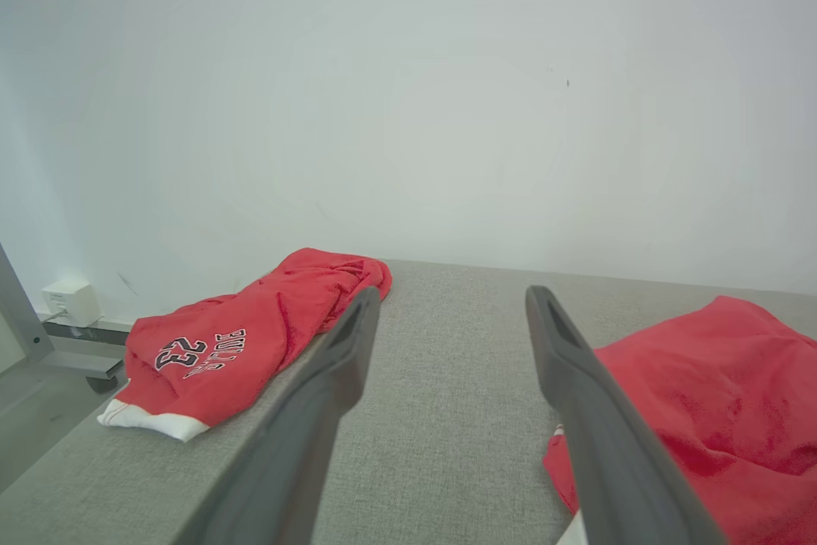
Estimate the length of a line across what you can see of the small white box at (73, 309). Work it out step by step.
True size ≈ 10.6 cm
Opposite edges: (66, 280), (78, 326)
Size in the image = √((78 − 66)² + (326 − 280)²) = 48 px
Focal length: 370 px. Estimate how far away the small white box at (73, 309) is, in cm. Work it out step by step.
Depth = focal length × true size ÷ size in the image = 370 × 10.6 ÷ 48 = 81.7 cm
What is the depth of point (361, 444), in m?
0.24
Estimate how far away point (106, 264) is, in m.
0.76
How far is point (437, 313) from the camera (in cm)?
37.7
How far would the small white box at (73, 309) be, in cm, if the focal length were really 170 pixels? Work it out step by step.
Depth = focal length × true size ÷ size in the image = 170 × 10.6 ÷ 48 = 37.5 cm
